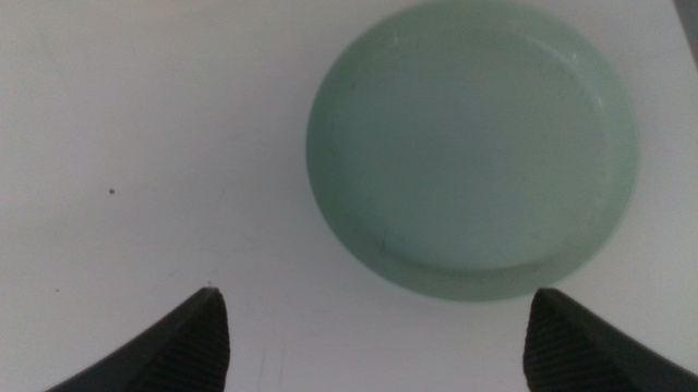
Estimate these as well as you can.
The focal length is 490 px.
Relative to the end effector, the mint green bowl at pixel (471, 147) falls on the right.
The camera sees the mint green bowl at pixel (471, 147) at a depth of 11.8 in.
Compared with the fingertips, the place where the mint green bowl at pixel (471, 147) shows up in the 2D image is higher.
